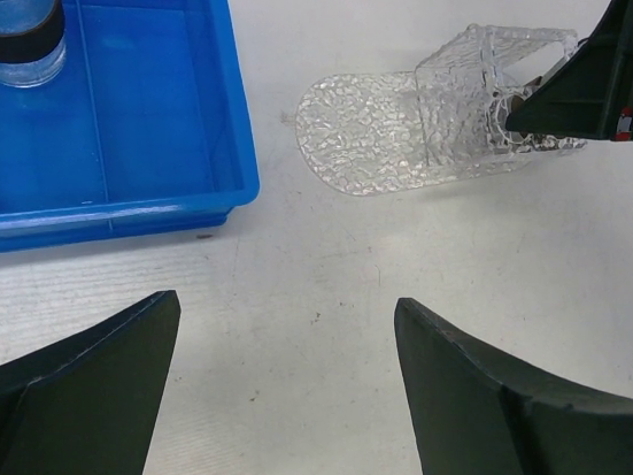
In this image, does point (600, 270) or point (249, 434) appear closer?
point (249, 434)

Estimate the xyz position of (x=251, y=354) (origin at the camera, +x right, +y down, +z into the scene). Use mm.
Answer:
(-51, 92, 349)

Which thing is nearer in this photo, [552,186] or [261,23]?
[261,23]

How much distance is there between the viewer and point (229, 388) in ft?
1.11

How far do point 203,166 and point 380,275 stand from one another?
0.588 feet

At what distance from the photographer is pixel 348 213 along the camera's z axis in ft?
1.33

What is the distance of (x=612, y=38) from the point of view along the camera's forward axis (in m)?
0.29

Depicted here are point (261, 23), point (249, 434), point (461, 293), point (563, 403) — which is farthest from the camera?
point (461, 293)

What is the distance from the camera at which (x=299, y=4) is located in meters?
0.43

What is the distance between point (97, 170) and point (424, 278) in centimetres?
29.3

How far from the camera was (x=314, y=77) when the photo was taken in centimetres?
41.8

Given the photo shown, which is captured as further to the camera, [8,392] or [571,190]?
[571,190]

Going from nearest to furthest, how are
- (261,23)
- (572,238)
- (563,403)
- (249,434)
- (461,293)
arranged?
(563,403), (249,434), (261,23), (461,293), (572,238)

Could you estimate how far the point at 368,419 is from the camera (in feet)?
1.23

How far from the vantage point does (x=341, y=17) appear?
44.4cm

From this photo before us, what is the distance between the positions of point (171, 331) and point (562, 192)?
50.0 centimetres

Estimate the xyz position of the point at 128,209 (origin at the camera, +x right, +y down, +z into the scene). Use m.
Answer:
(-0.107, -0.016, 0.252)

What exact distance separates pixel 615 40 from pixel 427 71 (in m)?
0.15

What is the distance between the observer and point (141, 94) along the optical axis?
35.2 centimetres

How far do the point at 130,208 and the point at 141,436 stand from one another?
0.16 m

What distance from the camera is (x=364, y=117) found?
1.415 feet

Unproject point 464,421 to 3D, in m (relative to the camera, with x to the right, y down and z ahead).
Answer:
(0.028, 0.035, 0.086)

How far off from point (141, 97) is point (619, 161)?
1.809ft
